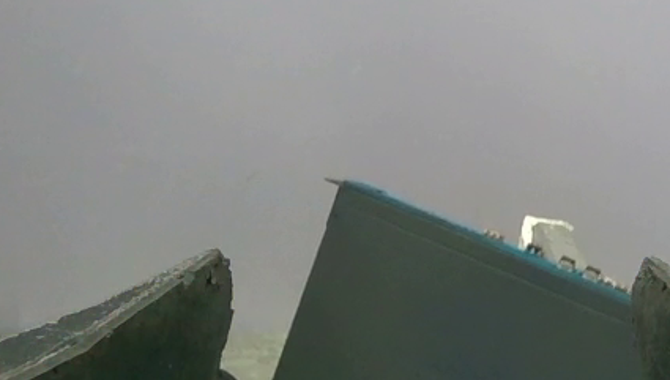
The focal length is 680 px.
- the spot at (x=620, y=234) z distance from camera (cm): 92.8
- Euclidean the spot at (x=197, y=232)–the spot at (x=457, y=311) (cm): 37.3
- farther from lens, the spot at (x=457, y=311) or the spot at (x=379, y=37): spot at (x=379, y=37)
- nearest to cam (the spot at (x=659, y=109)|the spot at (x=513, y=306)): spot at (x=513, y=306)
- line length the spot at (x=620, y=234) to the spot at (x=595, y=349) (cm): 45.3
